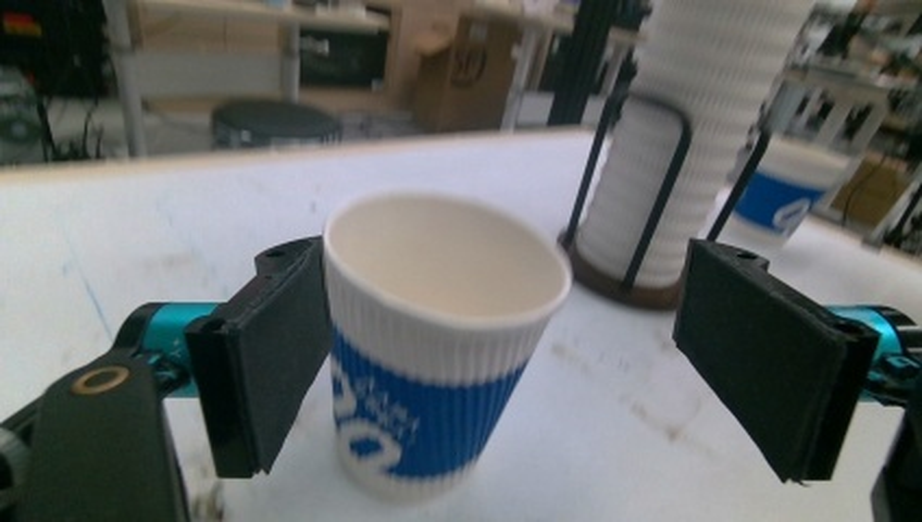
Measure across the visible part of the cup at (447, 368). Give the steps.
True size ≈ 10.3 cm
Edges: (447, 196), (447, 483)
Apparent size = 483 - 196 = 287 px
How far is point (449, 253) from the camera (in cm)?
17.9
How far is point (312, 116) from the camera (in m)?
1.250
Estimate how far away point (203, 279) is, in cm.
25.1
